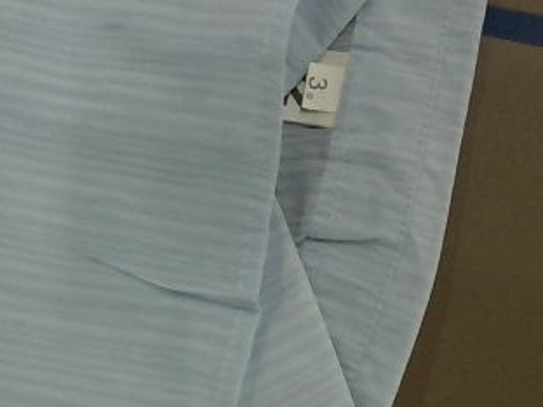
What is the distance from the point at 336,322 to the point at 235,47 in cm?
9.4

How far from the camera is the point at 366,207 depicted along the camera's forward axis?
0.254m

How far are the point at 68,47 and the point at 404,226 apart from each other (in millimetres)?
122

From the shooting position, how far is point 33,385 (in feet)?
0.849

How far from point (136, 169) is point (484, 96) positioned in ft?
0.374

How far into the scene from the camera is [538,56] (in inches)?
10.04

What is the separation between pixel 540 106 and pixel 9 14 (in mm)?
174

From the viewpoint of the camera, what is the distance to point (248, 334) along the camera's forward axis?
25.4 centimetres

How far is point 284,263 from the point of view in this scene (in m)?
0.257

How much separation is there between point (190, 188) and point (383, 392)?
8.9 centimetres

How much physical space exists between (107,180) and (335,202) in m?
0.074

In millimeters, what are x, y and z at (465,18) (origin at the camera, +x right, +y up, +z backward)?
(62, 59, -256)

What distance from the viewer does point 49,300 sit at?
261 mm

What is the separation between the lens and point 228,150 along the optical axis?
0.852 feet

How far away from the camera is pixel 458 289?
25.1 centimetres

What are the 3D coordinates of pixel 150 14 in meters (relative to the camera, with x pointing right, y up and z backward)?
(-0.039, 0.061, -0.266)

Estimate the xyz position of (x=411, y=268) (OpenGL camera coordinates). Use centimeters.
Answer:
(4.4, -2.1, -25.0)

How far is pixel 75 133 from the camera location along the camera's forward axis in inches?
10.38
